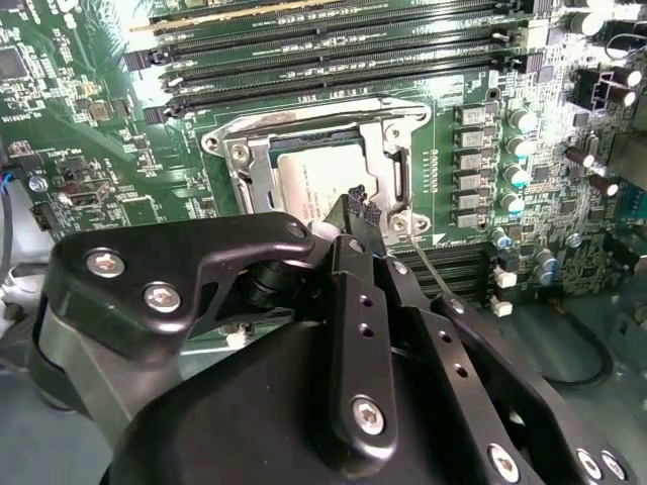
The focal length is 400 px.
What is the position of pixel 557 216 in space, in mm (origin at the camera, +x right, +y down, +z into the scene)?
(122, -12, 205)

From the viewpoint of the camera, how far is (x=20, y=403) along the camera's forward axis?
222 millimetres

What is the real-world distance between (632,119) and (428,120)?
94mm

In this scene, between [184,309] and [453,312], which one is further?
[453,312]

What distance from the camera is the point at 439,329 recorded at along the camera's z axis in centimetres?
9.9

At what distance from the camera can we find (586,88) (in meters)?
0.168

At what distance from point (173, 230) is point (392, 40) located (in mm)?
123

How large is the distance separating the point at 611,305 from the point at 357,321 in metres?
0.205

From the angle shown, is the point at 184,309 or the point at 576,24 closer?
the point at 184,309

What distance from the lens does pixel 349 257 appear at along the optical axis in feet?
0.388

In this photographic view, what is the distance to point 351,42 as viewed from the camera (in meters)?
0.161

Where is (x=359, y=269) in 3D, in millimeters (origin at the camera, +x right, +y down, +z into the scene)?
(11, 9, 115)

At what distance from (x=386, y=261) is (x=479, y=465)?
0.073m

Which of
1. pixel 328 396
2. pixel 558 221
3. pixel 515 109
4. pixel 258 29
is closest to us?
pixel 328 396

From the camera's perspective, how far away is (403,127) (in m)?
0.176

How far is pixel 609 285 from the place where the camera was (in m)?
0.228

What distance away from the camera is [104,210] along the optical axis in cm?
19.8

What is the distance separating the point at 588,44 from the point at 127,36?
0.188 meters

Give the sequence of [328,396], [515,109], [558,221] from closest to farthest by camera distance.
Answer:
1. [328,396]
2. [515,109]
3. [558,221]

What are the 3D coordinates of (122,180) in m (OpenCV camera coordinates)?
(-0.095, -0.028, 0.190)

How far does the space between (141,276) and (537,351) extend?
8.05 inches

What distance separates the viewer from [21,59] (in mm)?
162

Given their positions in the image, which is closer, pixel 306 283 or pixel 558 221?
pixel 306 283
